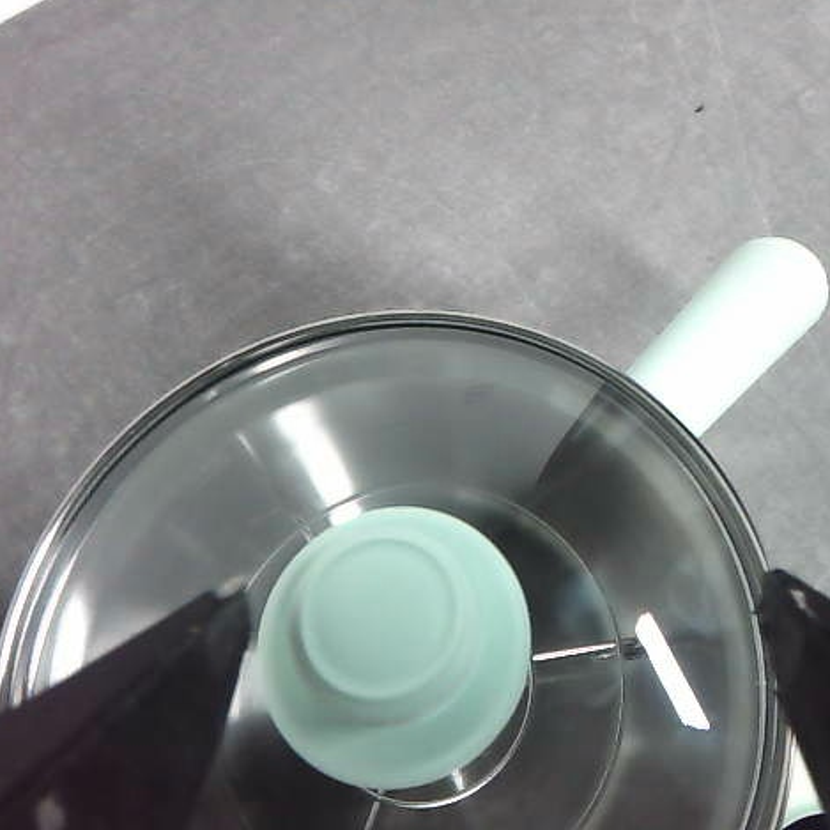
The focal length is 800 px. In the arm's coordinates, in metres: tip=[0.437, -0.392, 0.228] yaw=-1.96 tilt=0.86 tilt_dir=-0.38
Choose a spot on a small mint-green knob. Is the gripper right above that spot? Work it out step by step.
Small mint-green knob: at (393, 636)
Spot straight below the gripper: (514, 629)
Error right in the picture: about -0.019 m
Error up in the picture: about -0.004 m
Picture right, in the arm's axes = (cos(yaw), sin(yaw)) = (cos(-1.96), sin(-1.96)) = (-0.379, -0.925)
Picture up, in the arm's axes = (-sin(yaw), cos(yaw)) = (0.925, -0.379)
Move = error right * picture right + error up * picture up = -0.019 * (-0.379, -0.925) + (-0.004) * (0.925, -0.379) = (0.004, 0.019) m
New position = tip + move = (0.437, -0.392) + (0.004, 0.019) = (0.441, -0.373) m
Length of the move = sqrt(0.004^2 + 0.019^2) = 0.019 m
Lined up (within 0.02 m)? 0.019 < 0.02, so yes
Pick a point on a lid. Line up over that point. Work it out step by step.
Lid: at (476, 422)
Spot straight below the gripper: (514, 629)
Error right in the picture: about -0.009 m
Error up in the picture: about 0.056 m
Picture right, in the arm's axes = (cos(yaw), sin(yaw)) = (cos(-1.96), sin(-1.96)) = (-0.379, -0.925)
Picture up, in the arm's axes = (-sin(yaw), cos(yaw)) = (0.925, -0.379)
Move = error right * picture right + error up * picture up = -0.009 * (-0.379, -0.925) + 0.056 * (0.925, -0.379) = (0.055, -0.013) m
New position = tip + move = (0.437, -0.392) + (0.055, -0.013) = (0.492, -0.405) m
Length of the move = sqrt(0.055^2 + (-0.013)^2) = 0.057 m
Lined up already (within 0.02 m)? 0.057 >= 0.02, so no
